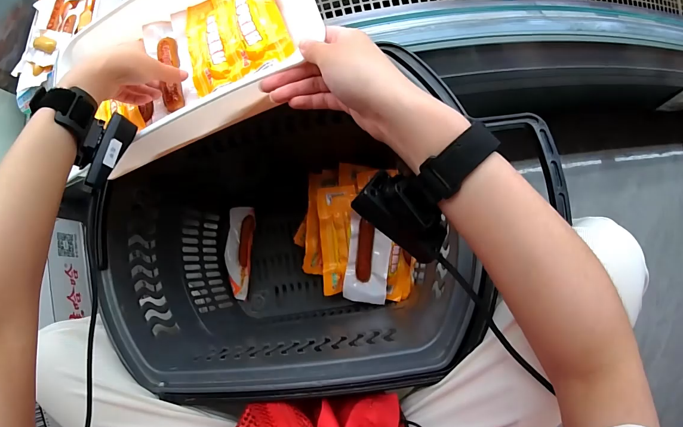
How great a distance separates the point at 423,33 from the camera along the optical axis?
0.417m

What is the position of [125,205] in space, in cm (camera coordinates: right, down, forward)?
(-32.3, -1.9, 48.7)

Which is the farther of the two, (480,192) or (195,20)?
(195,20)

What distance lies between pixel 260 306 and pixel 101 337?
1.191ft

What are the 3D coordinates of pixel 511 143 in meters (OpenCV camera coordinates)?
(0.329, -0.141, 0.652)

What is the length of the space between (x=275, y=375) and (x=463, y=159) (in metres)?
0.305

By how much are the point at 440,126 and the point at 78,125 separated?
258 mm

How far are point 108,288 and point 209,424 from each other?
0.229 meters

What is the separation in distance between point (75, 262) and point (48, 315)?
13.2 cm

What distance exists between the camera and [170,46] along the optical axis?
38.3 centimetres

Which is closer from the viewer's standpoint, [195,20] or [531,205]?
[531,205]

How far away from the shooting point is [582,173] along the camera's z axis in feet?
2.423

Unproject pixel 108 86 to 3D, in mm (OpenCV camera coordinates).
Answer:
(-203, -120, 266)

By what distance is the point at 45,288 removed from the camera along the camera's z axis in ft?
1.530

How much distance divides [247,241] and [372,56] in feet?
1.855

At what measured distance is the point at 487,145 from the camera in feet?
0.710

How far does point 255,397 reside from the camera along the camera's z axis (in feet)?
1.199

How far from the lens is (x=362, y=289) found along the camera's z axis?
2.020 feet

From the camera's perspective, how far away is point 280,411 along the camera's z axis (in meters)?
0.342

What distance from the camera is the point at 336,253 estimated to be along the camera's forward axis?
2.100 feet
